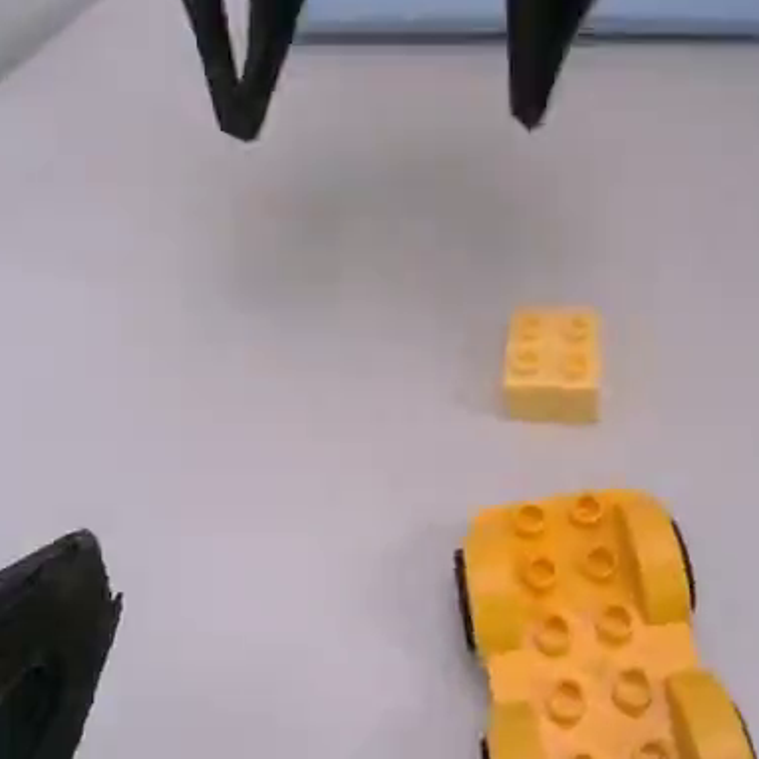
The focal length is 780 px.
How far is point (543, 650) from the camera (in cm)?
18.8
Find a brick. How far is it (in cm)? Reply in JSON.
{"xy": [551, 366], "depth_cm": 26.0}
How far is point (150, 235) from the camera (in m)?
0.357
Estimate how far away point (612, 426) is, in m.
0.264
